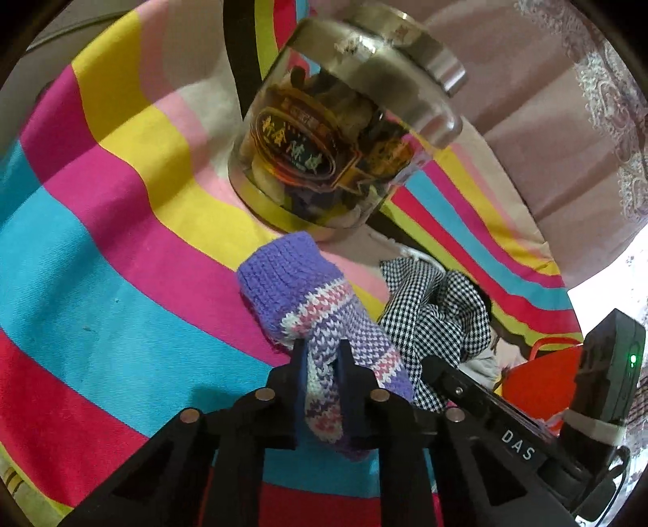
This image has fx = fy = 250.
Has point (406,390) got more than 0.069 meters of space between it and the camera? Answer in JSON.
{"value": true}

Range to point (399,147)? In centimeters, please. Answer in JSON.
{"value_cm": 12.3}

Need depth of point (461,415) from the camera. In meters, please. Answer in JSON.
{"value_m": 0.064}

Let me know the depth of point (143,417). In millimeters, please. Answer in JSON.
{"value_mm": 81}

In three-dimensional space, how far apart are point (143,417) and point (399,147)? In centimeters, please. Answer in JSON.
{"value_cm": 19.2}

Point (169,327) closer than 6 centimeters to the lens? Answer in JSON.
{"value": false}

